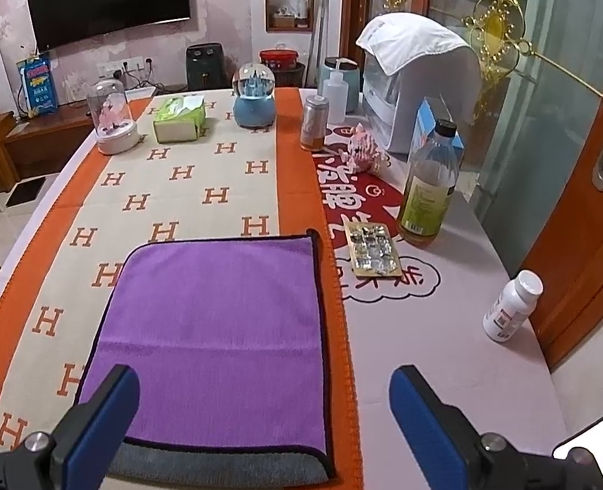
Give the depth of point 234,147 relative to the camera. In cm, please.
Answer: 73.4
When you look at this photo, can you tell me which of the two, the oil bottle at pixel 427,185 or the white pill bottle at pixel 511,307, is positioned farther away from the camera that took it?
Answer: oil bottle
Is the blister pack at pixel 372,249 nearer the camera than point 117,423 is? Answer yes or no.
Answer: No.
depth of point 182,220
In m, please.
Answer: 0.559
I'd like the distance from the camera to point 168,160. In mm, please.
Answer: 692
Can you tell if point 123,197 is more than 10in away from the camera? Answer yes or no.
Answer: Yes.
